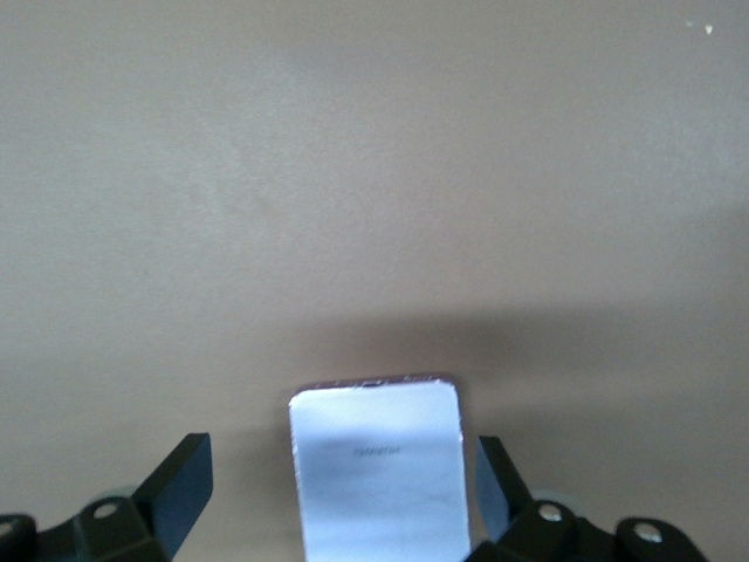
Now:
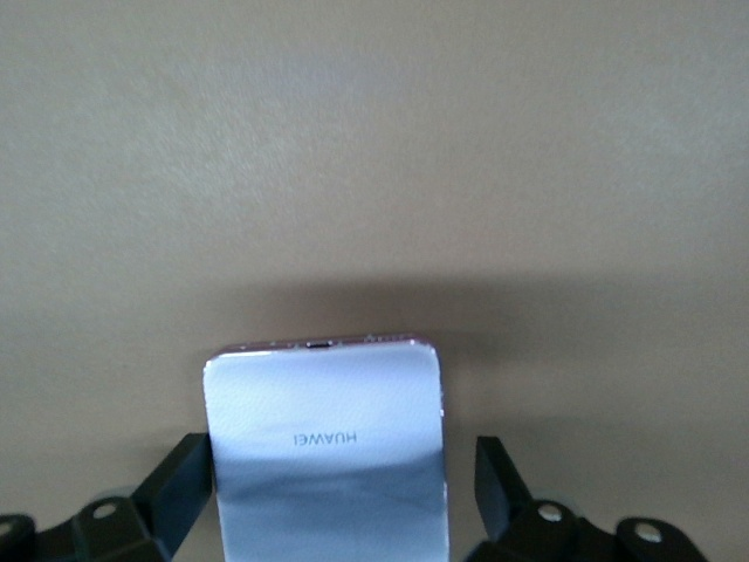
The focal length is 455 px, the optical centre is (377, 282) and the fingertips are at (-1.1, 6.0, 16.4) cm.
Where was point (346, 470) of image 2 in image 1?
[392, 475]
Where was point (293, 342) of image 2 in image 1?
[353, 381]
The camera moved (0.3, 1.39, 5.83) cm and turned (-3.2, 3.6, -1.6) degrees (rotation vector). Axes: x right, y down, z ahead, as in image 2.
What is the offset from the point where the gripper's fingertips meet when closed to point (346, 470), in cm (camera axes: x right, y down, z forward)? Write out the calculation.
In image 1: (392, 475)
Lens distortion: small
Corrected for the turn = (392, 475) rotated by (3.2, -3.6, 1.6) degrees = (358, 446)
Parallax in y = 446 - 470 = -24 px
Pixels from centre = 446 - 282 = 164 px
Depth = (focal length · move down - pixels from centre · move ahead) / parallax = (455 · 1.39 - 164 · 5.83) / (-24) = (632.45 - 956.12) / (-24) = -323.67 / (-24) = 13.5 cm
Right of the camera = (x - centre x) · depth / focal length = (346 - 377) · 13.5 / 455 = -0.9 cm
Down from the camera = (y - centre y) · depth / focal length = (470 - 282) · 13.5 / 455 = 5.6 cm
Offset = (right, down, depth) - fingertips = (-0.9, 5.6, 13.5) - (-1.1, 6.0, 16.4) = (0.2, -0.4, -2.9) cm
Between the fingers? maybe
